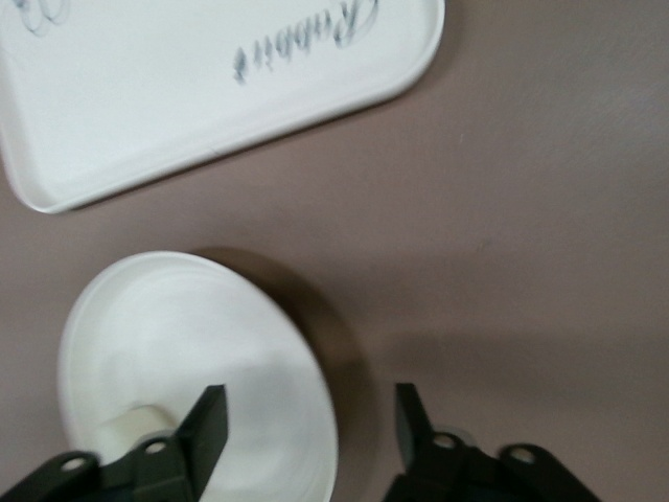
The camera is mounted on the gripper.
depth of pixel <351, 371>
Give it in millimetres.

~218mm

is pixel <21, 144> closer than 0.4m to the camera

Yes

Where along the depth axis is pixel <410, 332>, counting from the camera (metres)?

~0.205m

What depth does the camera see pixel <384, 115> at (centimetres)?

~19.8cm

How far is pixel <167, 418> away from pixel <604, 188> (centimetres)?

~27.1cm

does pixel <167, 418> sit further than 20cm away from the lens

Yes

